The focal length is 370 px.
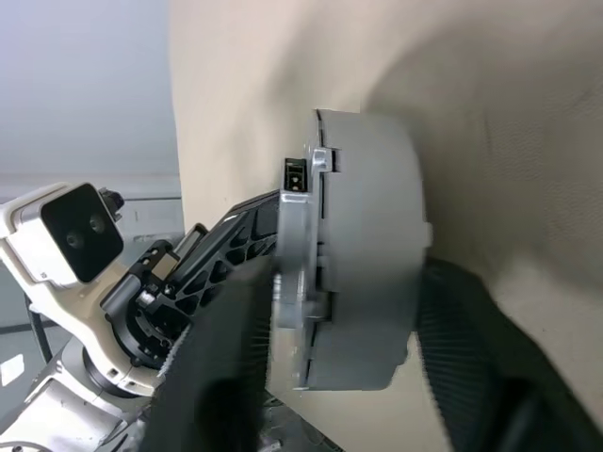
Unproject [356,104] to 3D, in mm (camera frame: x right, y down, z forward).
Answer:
(25, -53, 160)

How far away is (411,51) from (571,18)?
52 millimetres

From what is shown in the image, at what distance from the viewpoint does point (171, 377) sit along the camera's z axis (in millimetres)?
60

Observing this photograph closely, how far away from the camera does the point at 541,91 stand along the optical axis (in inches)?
3.62

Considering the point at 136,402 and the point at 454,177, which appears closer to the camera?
the point at 454,177

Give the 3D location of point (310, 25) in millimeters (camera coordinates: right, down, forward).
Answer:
(6, -105, 191)

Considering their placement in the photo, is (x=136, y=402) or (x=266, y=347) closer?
(x=266, y=347)

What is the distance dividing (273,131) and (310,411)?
19.1cm

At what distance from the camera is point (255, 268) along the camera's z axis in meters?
0.085

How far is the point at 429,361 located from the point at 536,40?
0.083 metres

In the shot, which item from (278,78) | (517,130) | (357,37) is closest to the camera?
(517,130)

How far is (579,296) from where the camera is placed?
0.291ft

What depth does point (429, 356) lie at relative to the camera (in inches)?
3.17

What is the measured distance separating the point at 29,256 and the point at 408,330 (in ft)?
0.513

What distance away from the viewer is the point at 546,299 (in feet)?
0.313

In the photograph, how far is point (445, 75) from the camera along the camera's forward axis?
0.384 feet

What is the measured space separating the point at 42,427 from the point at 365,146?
0.217 metres

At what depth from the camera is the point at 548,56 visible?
0.295 ft

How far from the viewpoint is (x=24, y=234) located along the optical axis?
15.2 cm

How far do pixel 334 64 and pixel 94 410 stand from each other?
21.4 cm

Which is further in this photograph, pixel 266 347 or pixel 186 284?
pixel 186 284

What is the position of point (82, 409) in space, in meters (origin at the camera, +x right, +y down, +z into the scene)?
(-0.113, 0.096, 0.191)

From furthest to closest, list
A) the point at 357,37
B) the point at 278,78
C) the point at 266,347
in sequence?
the point at 278,78 > the point at 357,37 > the point at 266,347
